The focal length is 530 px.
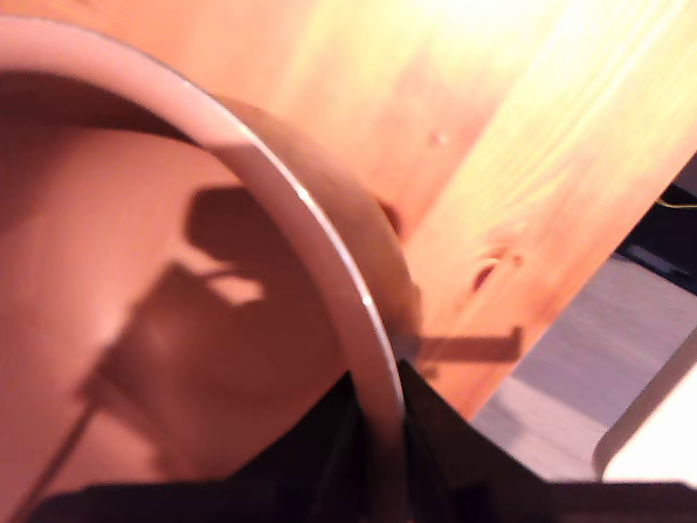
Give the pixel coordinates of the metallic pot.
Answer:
(157, 315)

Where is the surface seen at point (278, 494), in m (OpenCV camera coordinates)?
(-0.008, 0.026, 0.059)

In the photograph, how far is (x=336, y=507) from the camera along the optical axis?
3.48 inches

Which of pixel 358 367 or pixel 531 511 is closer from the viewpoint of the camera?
pixel 531 511

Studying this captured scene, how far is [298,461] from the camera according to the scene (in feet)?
0.281

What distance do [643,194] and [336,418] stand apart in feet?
0.742

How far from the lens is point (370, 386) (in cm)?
10.3

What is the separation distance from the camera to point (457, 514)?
2.77 inches

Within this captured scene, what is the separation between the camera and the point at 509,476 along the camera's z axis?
0.078m

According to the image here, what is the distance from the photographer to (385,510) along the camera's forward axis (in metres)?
0.110

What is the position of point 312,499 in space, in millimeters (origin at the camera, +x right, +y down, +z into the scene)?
(-5, 33, 74)

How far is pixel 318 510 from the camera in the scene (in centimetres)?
7.6

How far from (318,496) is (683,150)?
25.5 cm

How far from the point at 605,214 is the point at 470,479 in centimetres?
22.5

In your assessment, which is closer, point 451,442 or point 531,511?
point 531,511

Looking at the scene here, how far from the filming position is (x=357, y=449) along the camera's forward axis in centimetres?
10.7

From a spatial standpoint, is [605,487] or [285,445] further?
[285,445]
